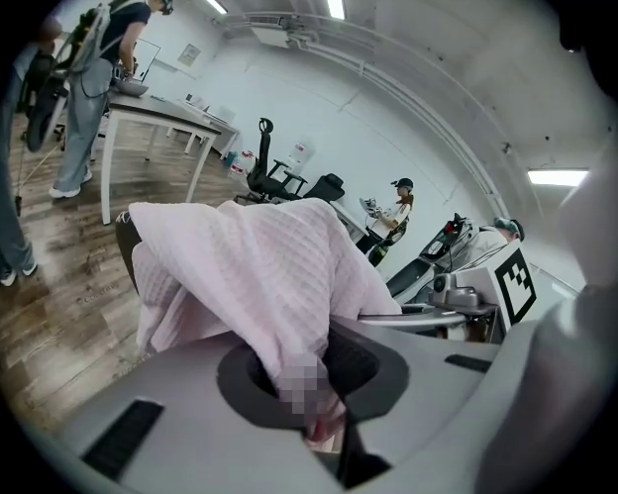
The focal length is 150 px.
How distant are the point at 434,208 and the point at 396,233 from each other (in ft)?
4.102

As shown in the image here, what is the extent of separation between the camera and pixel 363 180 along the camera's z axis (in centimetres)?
222.3

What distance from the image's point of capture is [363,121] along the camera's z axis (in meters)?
1.924

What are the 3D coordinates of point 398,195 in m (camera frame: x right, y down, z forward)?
(1.078, -0.617, 1.592)

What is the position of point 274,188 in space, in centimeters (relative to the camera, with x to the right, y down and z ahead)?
(-40.2, -69.0, 166.7)

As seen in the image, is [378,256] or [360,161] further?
[360,161]

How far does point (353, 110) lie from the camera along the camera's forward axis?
189.9 centimetres

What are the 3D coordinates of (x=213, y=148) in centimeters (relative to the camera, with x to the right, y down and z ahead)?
(-211.8, -218.0, 261.6)

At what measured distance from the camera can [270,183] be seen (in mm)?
1674

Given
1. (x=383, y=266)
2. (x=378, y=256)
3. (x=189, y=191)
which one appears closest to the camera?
(x=189, y=191)

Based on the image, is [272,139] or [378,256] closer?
[378,256]

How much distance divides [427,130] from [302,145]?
2144mm

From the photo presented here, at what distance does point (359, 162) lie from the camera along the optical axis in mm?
2154

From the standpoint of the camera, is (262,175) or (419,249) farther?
(419,249)

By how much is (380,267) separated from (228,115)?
13.002 feet

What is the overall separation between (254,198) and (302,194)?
90.4cm

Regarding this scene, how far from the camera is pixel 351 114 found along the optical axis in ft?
6.325

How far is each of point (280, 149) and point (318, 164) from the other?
0.745 metres

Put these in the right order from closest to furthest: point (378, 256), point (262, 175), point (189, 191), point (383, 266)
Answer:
point (189, 191) < point (262, 175) < point (378, 256) < point (383, 266)

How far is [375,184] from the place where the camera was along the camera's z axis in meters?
2.198

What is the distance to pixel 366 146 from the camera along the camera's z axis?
204.3 cm

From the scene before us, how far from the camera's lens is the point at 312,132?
2148mm

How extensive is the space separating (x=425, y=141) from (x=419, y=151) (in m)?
0.244
